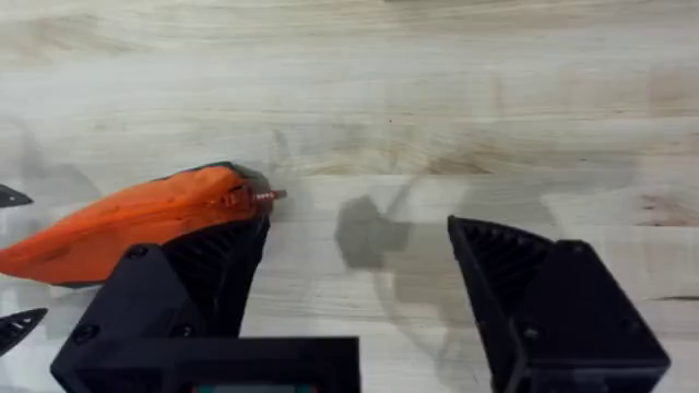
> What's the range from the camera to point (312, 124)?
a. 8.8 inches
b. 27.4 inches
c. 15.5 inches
c
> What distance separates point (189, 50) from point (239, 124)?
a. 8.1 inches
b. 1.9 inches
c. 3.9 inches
c
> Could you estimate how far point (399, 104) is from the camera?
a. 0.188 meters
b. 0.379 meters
b
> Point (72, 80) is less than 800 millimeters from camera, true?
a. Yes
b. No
a
